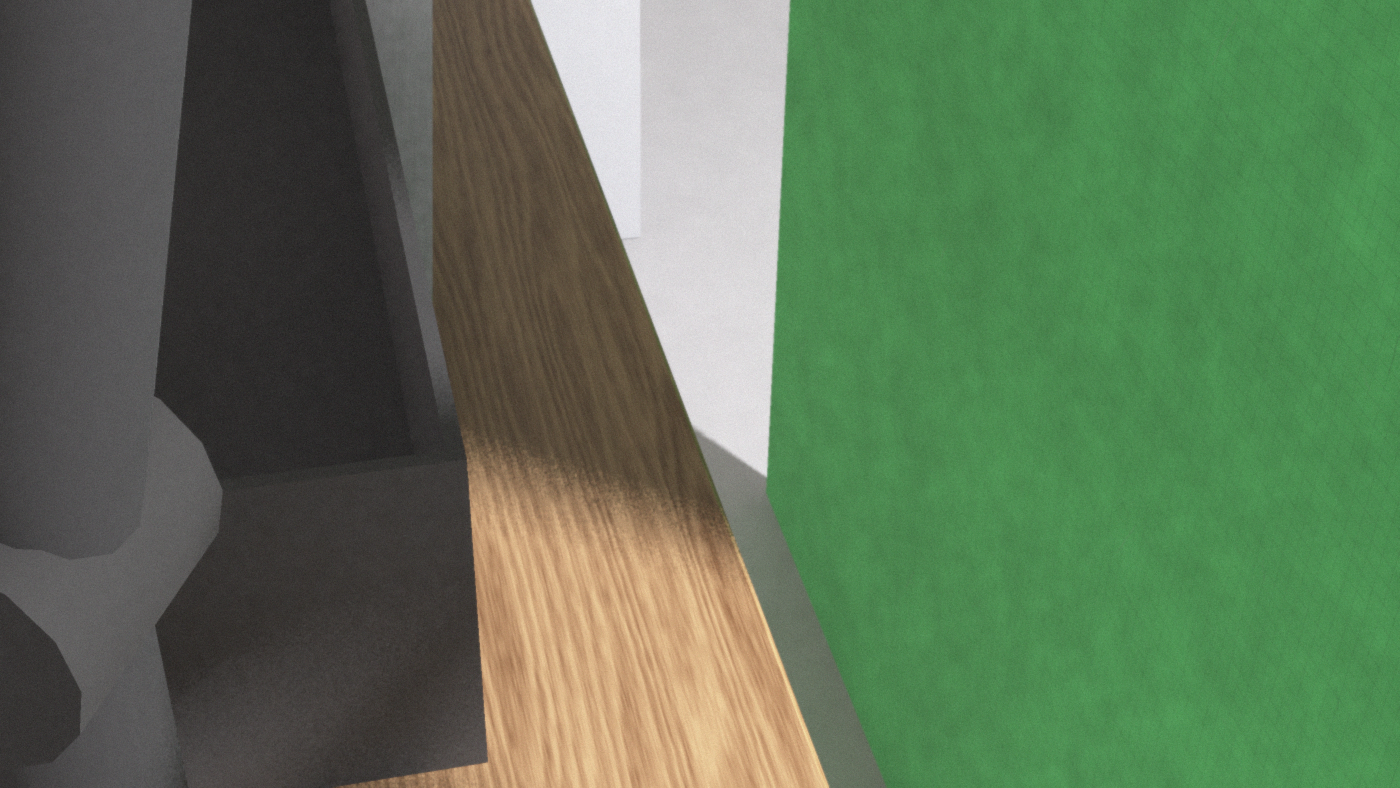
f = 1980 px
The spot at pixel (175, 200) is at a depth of 85.9cm.
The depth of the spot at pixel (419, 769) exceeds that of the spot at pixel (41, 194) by 25.0cm.
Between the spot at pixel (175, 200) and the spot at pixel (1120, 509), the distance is 55.7cm.
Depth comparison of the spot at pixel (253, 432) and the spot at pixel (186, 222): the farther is the spot at pixel (186, 222).
